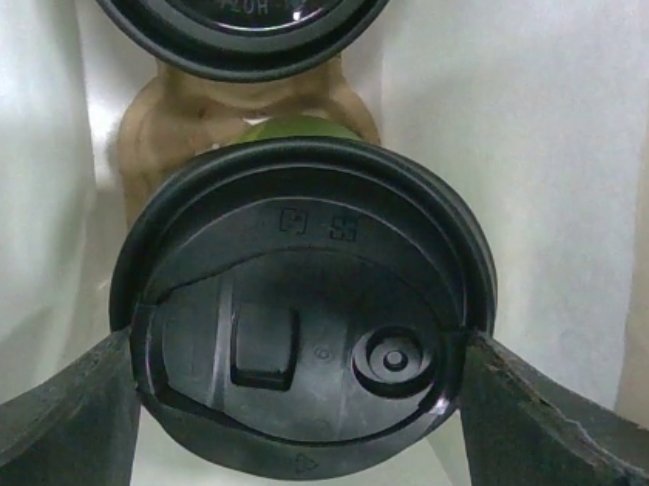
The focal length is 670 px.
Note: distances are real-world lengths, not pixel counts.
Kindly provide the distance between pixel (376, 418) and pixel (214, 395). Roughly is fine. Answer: Estimated: 4 cm.
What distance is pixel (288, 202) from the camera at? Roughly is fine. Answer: It's 13 cm away.
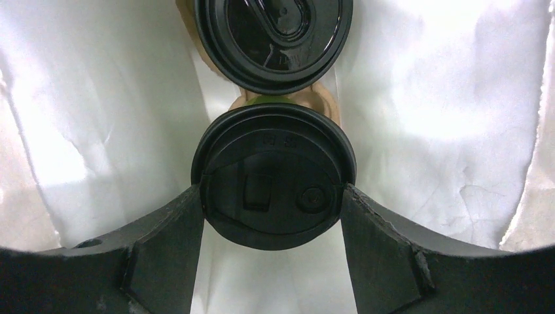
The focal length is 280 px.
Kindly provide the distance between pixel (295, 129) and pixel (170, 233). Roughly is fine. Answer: Estimated: 7 cm.
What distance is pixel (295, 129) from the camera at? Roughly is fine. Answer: It's 13 cm away.
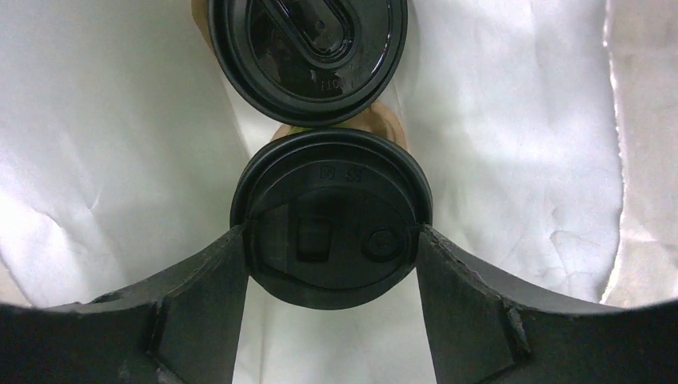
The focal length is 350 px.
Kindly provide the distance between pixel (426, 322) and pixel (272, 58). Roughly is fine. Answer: Estimated: 12 cm.
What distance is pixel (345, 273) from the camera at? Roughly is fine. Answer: It's 15 cm away.
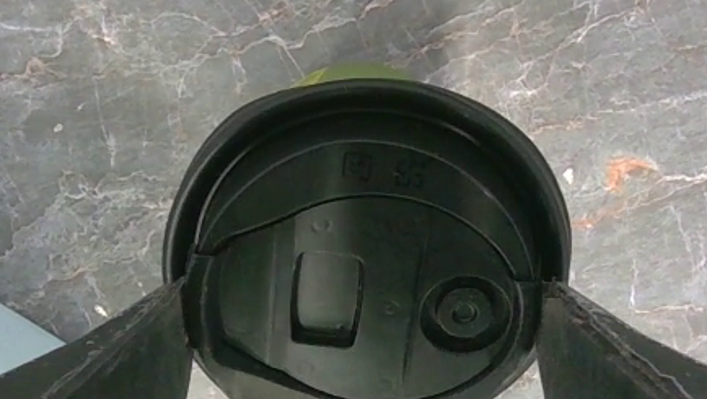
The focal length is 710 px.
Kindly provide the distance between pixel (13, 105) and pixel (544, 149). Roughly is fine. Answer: Estimated: 19 cm.
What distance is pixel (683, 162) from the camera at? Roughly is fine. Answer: It's 26 cm away.
